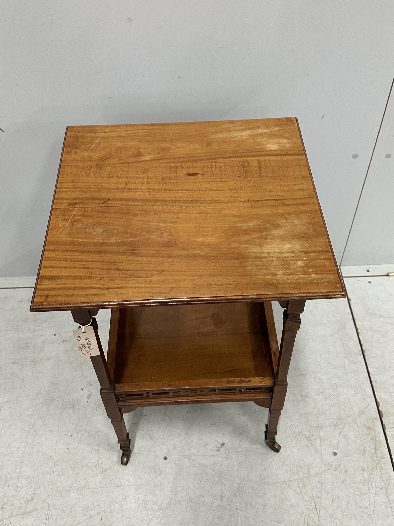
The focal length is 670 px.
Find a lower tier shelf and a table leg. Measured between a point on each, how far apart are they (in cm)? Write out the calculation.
Lower tier shelf: at (192, 354), depth: about 148.9 cm
Table leg: at (106, 387), depth: about 139.3 cm
Offset in the image plane: about 18.8 cm
Depth offset = 148.9 - 139.3 = 9.6 cm
Straight-line distance = sqrt(offset in the image plane^2 + depth offset^2) = sqrt(18.8^2 + 9.6^2) = 21.1 cm
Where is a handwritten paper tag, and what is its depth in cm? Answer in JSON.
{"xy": [86, 342], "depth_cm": 125.8}
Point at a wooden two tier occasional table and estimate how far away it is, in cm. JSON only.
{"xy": [188, 260], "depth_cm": 121.7}
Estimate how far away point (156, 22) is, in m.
1.405
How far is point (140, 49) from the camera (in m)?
1.446
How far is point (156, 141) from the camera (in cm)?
141.2
